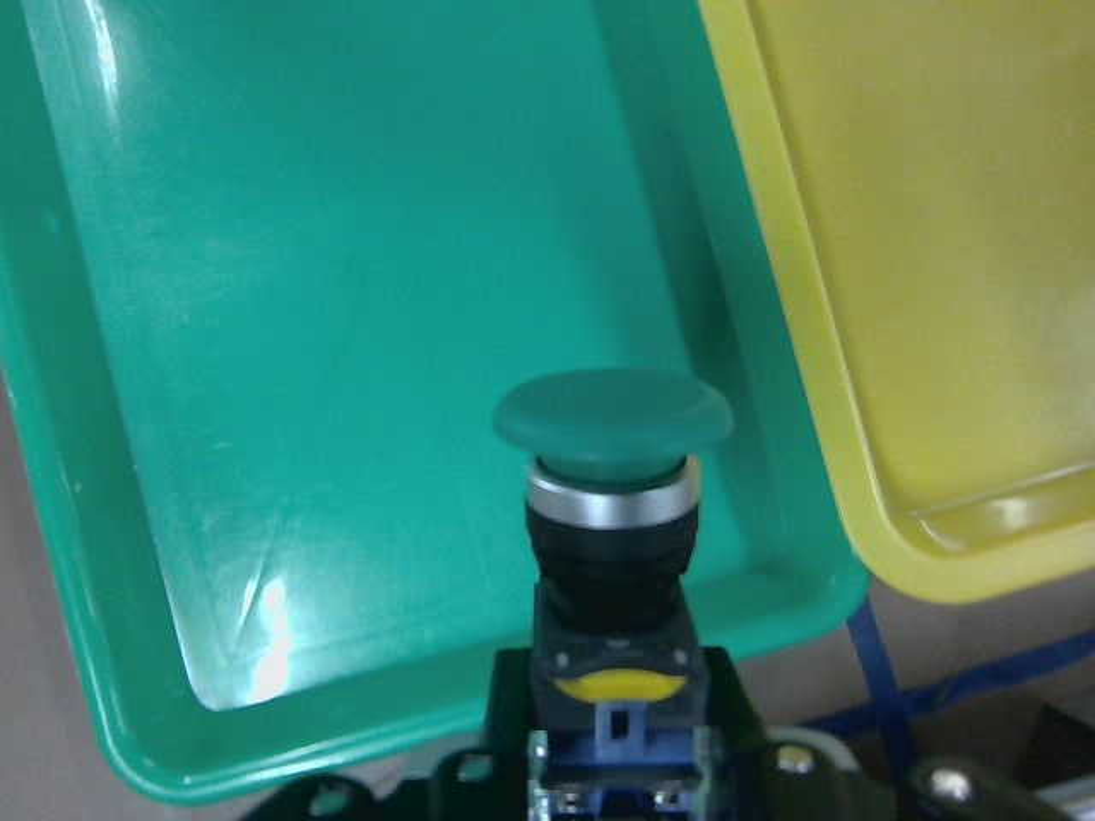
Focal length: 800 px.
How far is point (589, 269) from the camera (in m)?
0.274
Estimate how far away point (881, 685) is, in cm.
27.7
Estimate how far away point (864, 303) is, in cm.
27.6
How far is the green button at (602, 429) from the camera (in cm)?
13.7
